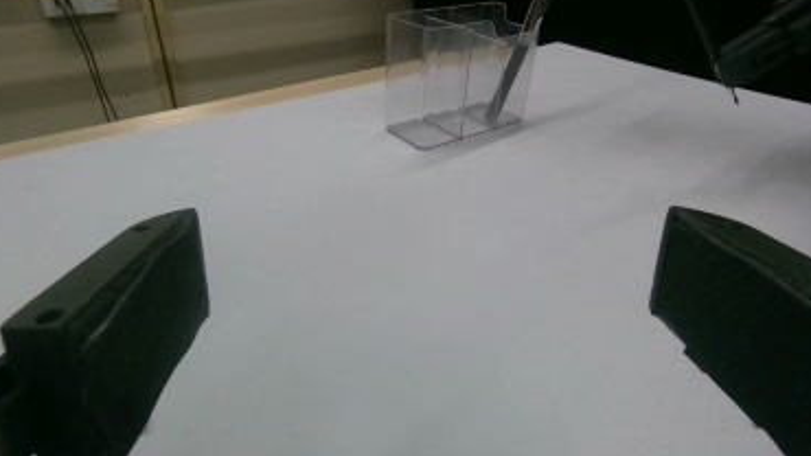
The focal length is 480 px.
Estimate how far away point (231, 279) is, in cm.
26.1
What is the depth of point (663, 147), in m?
0.410
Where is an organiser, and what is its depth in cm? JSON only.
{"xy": [459, 51], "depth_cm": 37.0}
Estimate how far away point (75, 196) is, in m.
0.331
